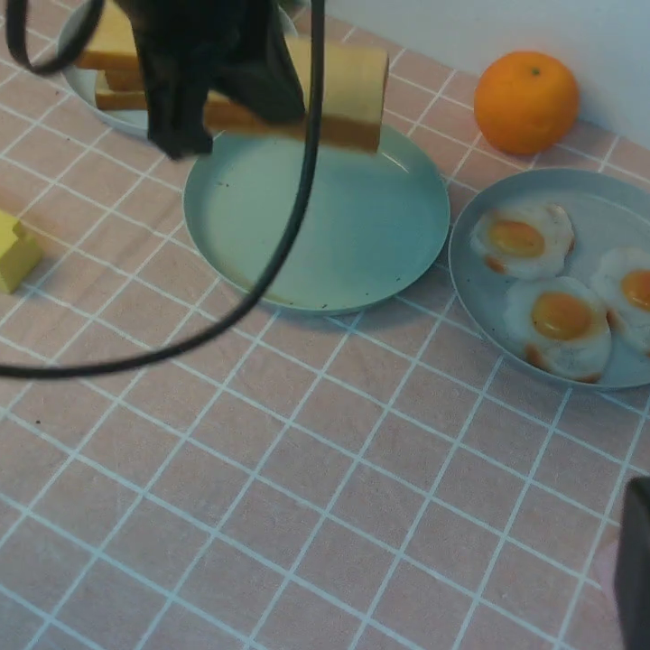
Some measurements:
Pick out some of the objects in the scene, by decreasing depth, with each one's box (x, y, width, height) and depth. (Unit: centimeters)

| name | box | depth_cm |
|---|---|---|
| orange fruit | [474, 51, 106, 104] | 60.9 |
| light green plate | [183, 126, 267, 189] | 59.3 |
| fried egg | [470, 203, 105, 77] | 58.5 |
| fried egg | [505, 276, 106, 107] | 54.9 |

